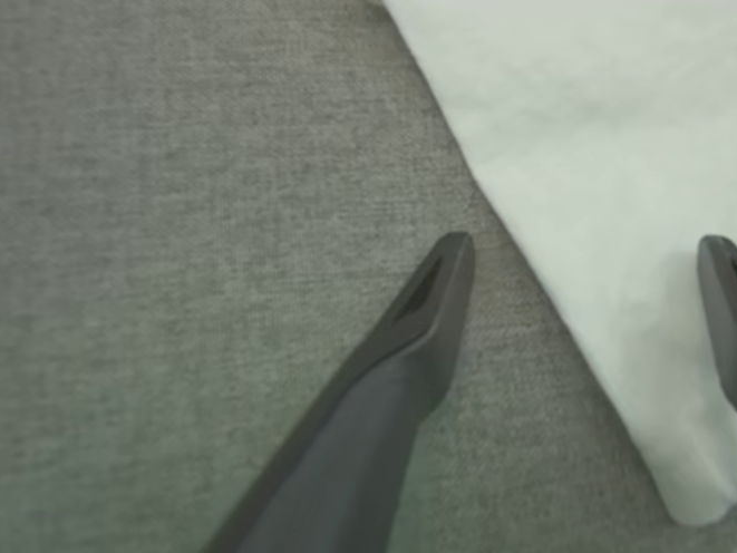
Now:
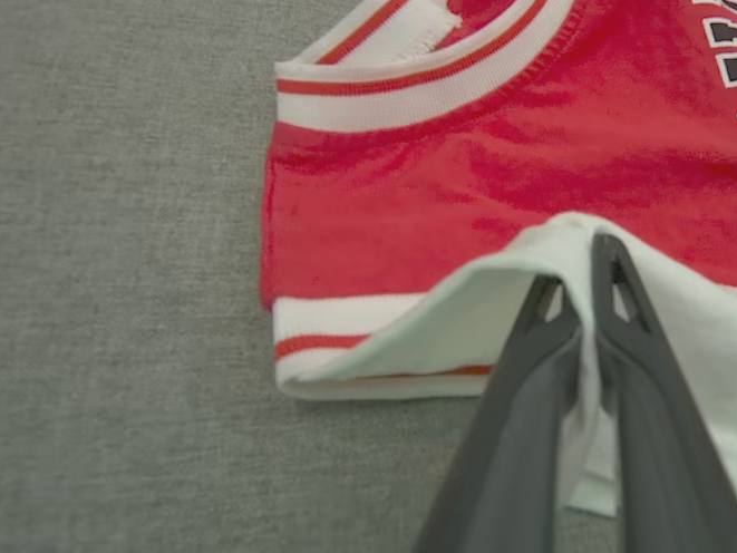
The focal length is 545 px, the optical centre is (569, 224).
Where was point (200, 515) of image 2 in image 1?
[290, 95]
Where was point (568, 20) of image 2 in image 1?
out of view
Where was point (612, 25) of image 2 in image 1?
out of view
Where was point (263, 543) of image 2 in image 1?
[355, 121]
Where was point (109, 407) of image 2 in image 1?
[191, 7]
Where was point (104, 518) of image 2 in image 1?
[198, 93]
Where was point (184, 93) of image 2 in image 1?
out of view
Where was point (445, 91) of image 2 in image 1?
out of view
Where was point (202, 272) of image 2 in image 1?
out of view
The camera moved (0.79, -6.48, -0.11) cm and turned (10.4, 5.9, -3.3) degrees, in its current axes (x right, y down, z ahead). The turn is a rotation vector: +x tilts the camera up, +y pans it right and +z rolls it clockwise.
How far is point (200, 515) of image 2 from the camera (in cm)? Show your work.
Same point in image 1: (290, 95)
Lens distortion: too large to triangulate
Depth by eye ≈ 10.0 cm
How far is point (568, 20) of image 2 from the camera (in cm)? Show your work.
Same point in image 1: out of view, so can't triangulate
Depth by eye ≈ 18.2 cm
